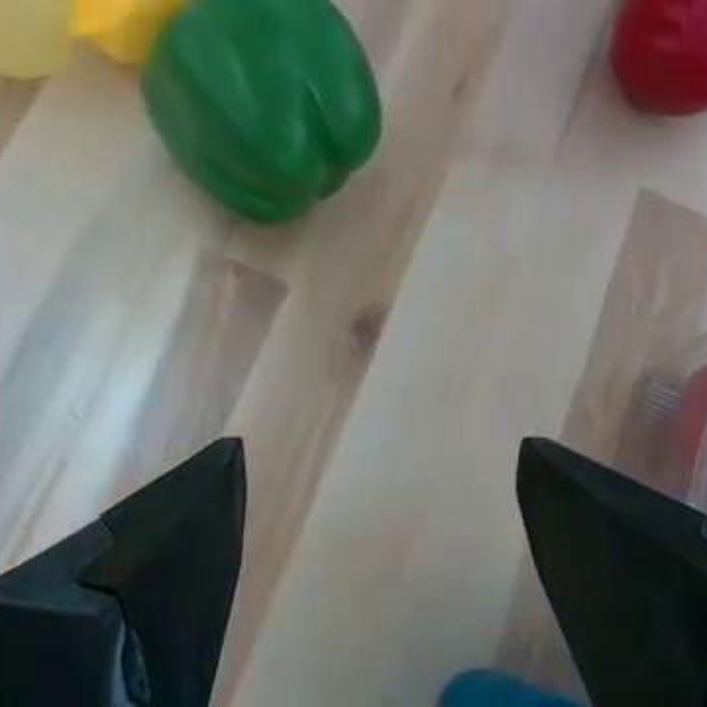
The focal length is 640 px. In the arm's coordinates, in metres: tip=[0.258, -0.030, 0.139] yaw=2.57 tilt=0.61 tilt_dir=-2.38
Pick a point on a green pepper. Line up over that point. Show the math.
Green pepper: pixel (260, 79)
Going straight down, the gripper lands at: (291, 496)
Gap right in the picture ≈ -0.020 m
Gap up in the picture ≈ 0.132 m
Picture right, in the arm's axes = (cos(yaw), sin(yaw)) = (cos(2.57), sin(2.57)) = (-0.841, 0.541)
Picture up, in the arm's axes = (-sin(yaw), cos(yaw)) = (-0.541, -0.841)
Move = gap right * picture right + gap up * picture up = -0.020 * (-0.841, 0.541) + 0.132 * (-0.541, -0.841) = (-0.055, -0.122) m
Goal = tip + move = (0.258, -0.030) + (-0.055, -0.122) = (0.203, -0.152) m
Length of the move = sqrt((-0.055)^2 + (-0.122)^2) = 0.134 m
Lined up to begin with (within 0.02 m)? 0.134 >= 0.02, so no
